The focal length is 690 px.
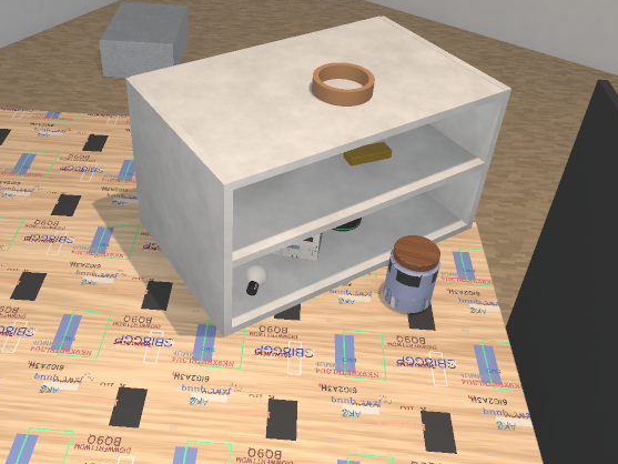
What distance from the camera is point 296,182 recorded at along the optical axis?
108.6cm

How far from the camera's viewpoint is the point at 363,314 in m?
1.087

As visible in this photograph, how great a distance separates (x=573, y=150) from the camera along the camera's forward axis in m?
1.527

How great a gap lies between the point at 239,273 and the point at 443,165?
1.245 ft

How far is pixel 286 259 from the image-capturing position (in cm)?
114.9

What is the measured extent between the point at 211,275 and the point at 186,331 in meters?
0.105

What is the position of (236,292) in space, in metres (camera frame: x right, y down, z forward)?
(-0.114, 0.095, 1.082)

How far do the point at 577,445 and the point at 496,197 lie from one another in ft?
4.999

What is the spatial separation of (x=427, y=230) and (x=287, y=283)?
0.943ft

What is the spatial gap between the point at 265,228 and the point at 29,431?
415mm

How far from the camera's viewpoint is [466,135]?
1.180m

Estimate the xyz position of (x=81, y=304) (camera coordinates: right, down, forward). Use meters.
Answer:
(-0.353, 0.113, 1.053)

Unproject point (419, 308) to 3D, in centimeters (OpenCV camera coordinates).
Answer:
(17.0, 11.7, 108.7)

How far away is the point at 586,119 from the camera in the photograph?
1.468 m

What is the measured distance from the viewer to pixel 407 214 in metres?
1.263

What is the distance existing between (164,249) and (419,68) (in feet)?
1.685

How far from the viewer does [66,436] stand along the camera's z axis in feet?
2.895

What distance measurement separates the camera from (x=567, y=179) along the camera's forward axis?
5.082 ft
